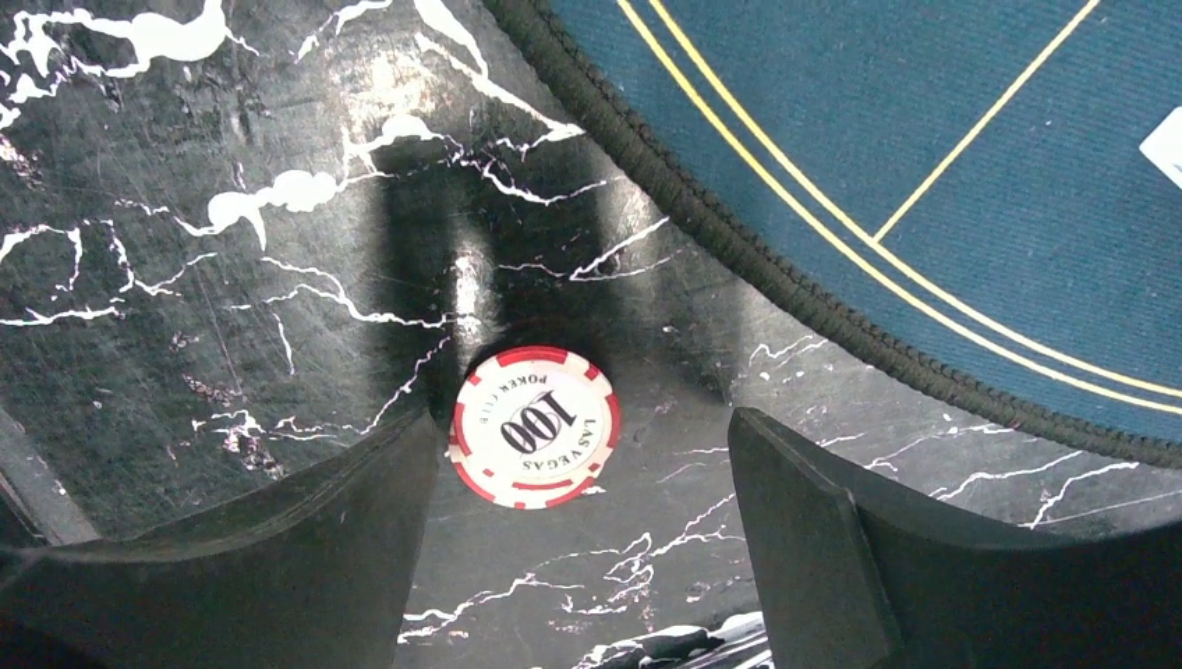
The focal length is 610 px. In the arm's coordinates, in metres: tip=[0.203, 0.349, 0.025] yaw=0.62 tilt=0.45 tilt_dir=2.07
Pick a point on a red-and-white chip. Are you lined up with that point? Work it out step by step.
Red-and-white chip: pixel (535, 424)
Where the gripper would land: (584, 417)
Error right in the image ≈ -0.011 m
Error up in the image ≈ 0.000 m
Image right, in the arm's axes = (cos(yaw), sin(yaw)) = (cos(0.62), sin(0.62)) = (0.814, 0.581)
Image up, in the arm's axes = (-sin(yaw), cos(yaw)) = (-0.581, 0.814)
Move = error right × image right + error up × image up = -0.011 × (0.814, 0.581) + 0.000 × (-0.581, 0.814) = (-0.009, -0.006) m
New position = tip + move = (0.203, 0.349) + (-0.009, -0.006) = (0.194, 0.343) m
Length of the move = √((-0.009)² + (-0.006)²) = 0.011 m
Lined up (within 0.02 m)? 0.011 < 0.02, so yes
